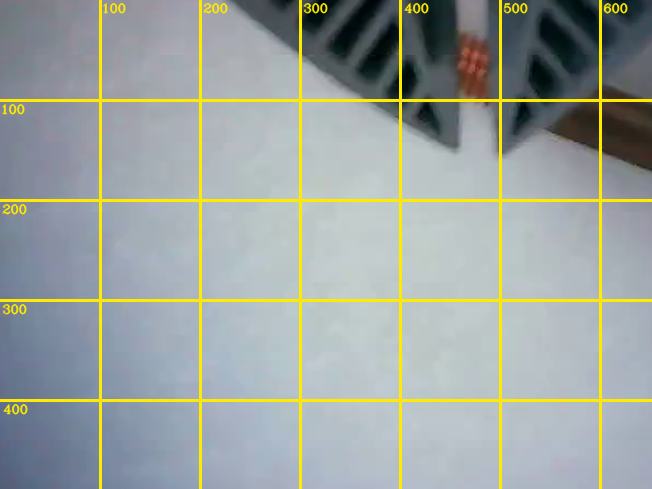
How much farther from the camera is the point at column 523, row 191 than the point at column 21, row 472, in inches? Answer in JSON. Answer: {"value_in": 1.5}
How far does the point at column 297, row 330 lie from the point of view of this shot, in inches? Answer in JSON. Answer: {"value_in": 6.8}
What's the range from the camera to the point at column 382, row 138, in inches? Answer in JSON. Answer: {"value_in": 8.2}
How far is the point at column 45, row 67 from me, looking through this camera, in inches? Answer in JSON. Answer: {"value_in": 9.1}
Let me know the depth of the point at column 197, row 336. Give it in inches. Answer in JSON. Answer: {"value_in": 6.9}
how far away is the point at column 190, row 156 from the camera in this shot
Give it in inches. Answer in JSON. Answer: {"value_in": 8.2}
